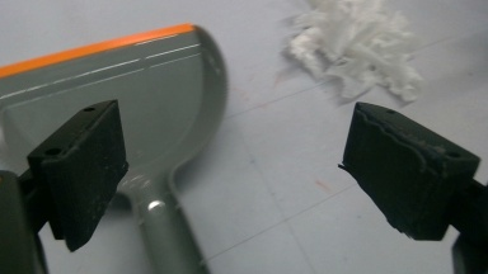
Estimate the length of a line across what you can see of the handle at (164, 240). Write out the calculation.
Physical size ≈ 2.8 cm
Edge pixels: (147, 246), (189, 232)
Size in the image = √((189 − 147)² + (246 − 232)²) = 44 px
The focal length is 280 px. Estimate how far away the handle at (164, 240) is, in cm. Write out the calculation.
Depth = focal length × physical size / size in the image = 280 × 2.8 / 44 = 17.8 cm
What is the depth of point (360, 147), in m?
0.090
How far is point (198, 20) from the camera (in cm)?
26.9
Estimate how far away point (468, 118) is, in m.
0.252
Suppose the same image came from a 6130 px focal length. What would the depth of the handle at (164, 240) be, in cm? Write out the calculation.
Depth = focal length × physical size / size in the image = 6130 × 2.8 / 44 = 390.1 cm
